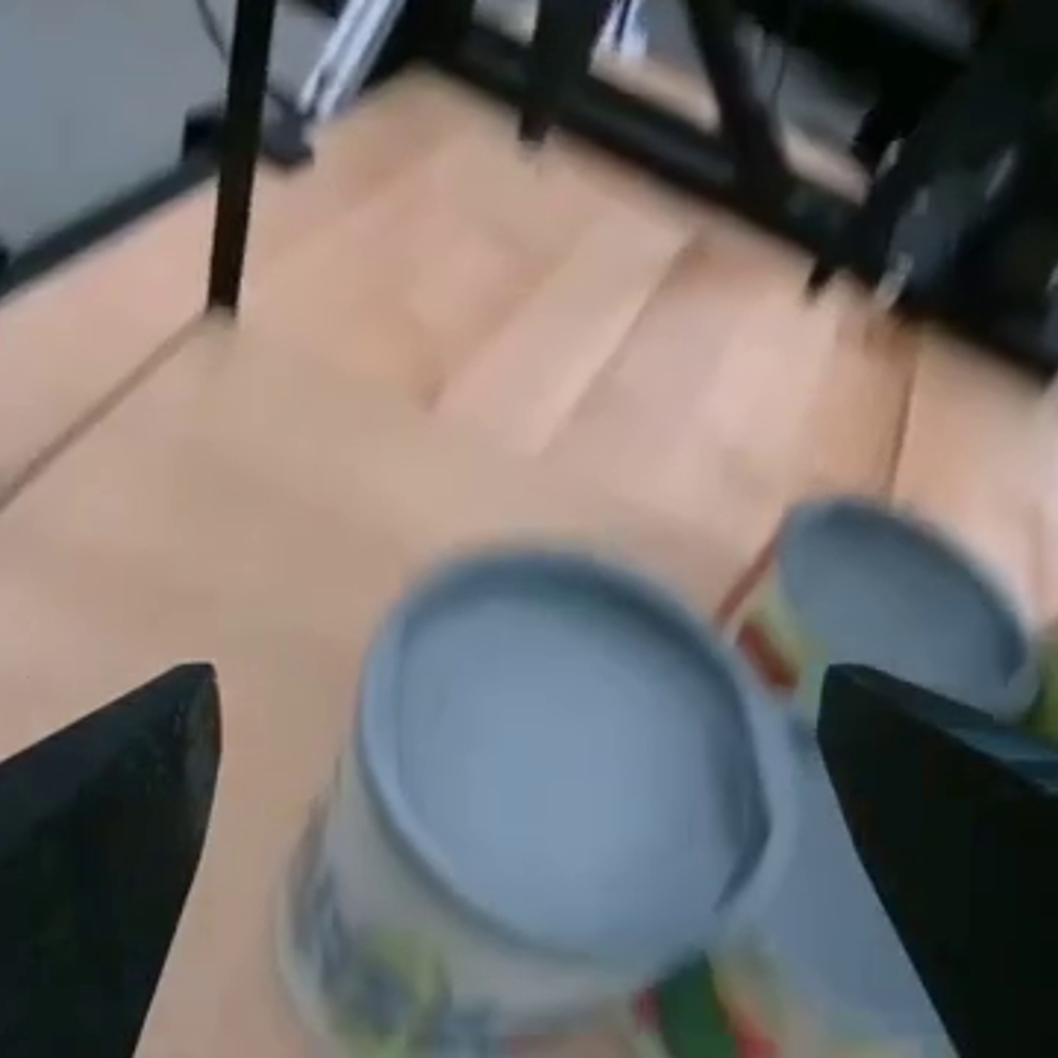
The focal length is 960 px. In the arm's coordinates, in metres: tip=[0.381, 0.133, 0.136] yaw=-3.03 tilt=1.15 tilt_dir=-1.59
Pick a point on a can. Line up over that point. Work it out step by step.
Can: at (548, 836)
Spot straight below the gripper: (463, 816)
Error right in the picture ≈ 0.013 m
Error up in the picture ≈ -0.001 m
Picture right, in the arm's axes = (cos(yaw), sin(yaw)) = (cos(-3.03), sin(-3.03)) = (-0.994, -0.111)
Picture up, in the arm's axes = (-sin(yaw), cos(yaw)) = (0.111, -0.994)
Move = error right * picture right + error up * picture up = 0.013 * (-0.994, -0.111) + (-0.001) * (0.111, -0.994) = (-0.013, 0.000) m
Target = tip + move = (0.381, 0.133) + (-0.013, 0.000) = (0.368, 0.133) m
Length of the move = sqrt((-0.013)^2 + 0.000^2) = 0.013 m
Lined up before moving (within 0.02 m)? 0.013 < 0.02, so yes
